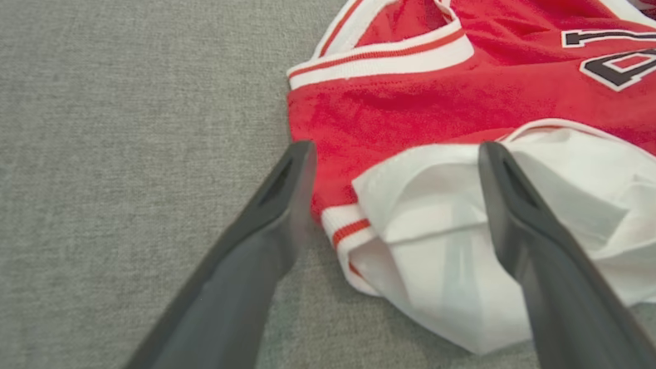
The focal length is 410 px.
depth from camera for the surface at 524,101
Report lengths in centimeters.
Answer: 15.4cm
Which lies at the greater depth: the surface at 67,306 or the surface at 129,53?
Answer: the surface at 129,53
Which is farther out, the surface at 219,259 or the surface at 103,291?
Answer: the surface at 103,291
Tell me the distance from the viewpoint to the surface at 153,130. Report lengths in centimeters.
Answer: 14.8cm
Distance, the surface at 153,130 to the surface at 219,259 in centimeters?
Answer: 8.9cm
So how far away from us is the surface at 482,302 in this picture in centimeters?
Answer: 11.4cm
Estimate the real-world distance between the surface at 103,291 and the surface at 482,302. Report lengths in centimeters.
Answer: 10.5cm
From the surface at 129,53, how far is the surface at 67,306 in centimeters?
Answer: 9.6cm
